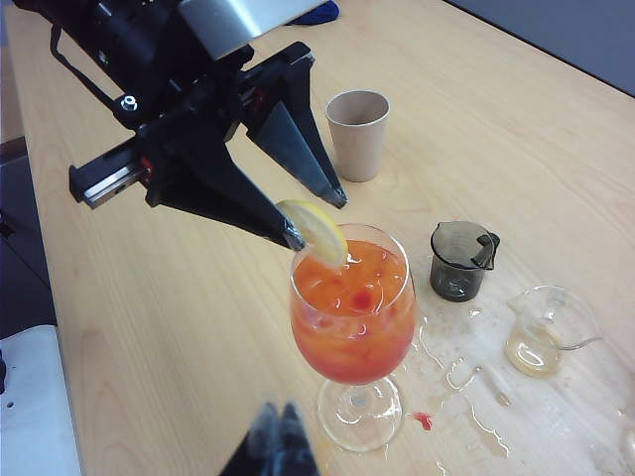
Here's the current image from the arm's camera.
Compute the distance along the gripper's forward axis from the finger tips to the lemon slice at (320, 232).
About 15.0 centimetres
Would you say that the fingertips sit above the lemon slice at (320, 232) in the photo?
No
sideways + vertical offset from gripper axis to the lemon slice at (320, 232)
Right 0.5 centimetres, down 4.6 centimetres
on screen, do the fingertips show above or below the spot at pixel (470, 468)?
Above
